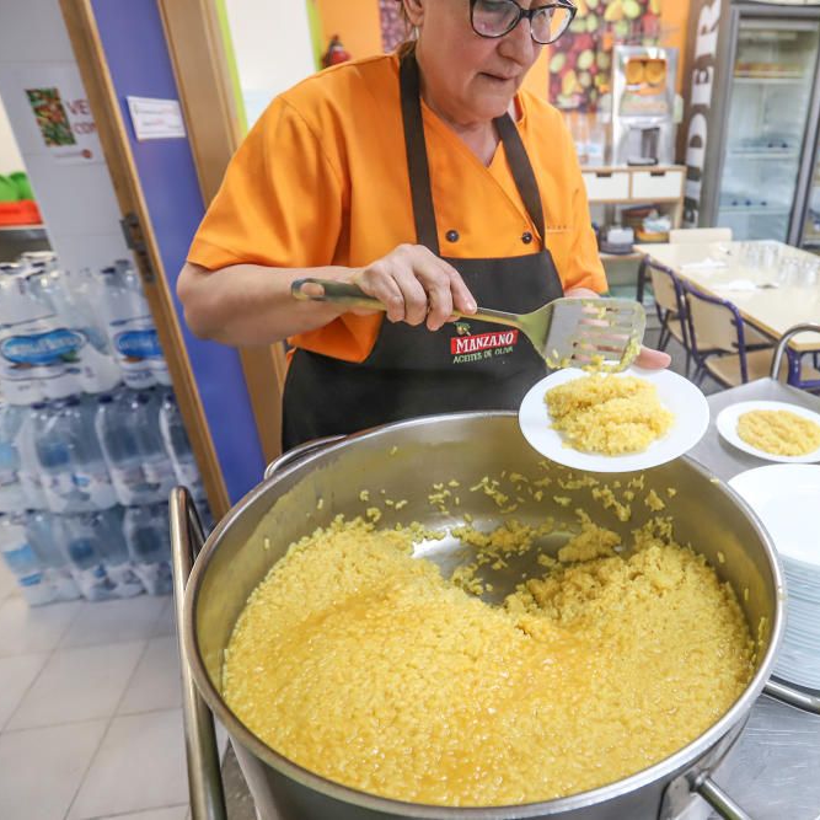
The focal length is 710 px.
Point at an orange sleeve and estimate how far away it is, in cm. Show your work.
Location: (274, 199)
Edges: (240, 263), (311, 129)
Size in pixels = sqrt((311 - 240)^2 + (263 - 129)^2) = 152 px
Actual size: about 17.7 cm
Depth = focal length * actual size / size in pixels = 710 * 17.7 / 152 = 82.7 cm
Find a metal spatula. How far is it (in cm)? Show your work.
Location: (541, 327)
Edges: (290, 288), (642, 339)
Size in pixels = sqrt((642 - 290)^2 + (339 - 288)^2) = 356 px
Actual size: about 41.2 cm
Depth = focal length * actual size / size in pixels = 710 * 41.2 / 356 = 82.2 cm
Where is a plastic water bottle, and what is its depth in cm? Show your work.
Location: (132, 327)
Edges: (113, 266), (149, 386)
Size in pixels = sqrt((149 - 113)^2 + (386 - 266)^2) = 125 px
Actual size: about 24.7 cm
Depth = focal length * actual size / size in pixels = 710 * 24.7 / 125 = 140.3 cm
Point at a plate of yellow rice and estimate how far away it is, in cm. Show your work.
Location: (612, 419)
Edges: (521, 419), (706, 417)
Size in pixels = sqrt((706 - 521)^2 + (419 - 417)^2) = 185 px
Actual size: about 20.4 cm
Depth = focal length * actual size / size in pixels = 710 * 20.4 / 185 = 78.3 cm
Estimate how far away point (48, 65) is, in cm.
125.6
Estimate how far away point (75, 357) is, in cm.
140.5
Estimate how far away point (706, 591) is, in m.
0.73
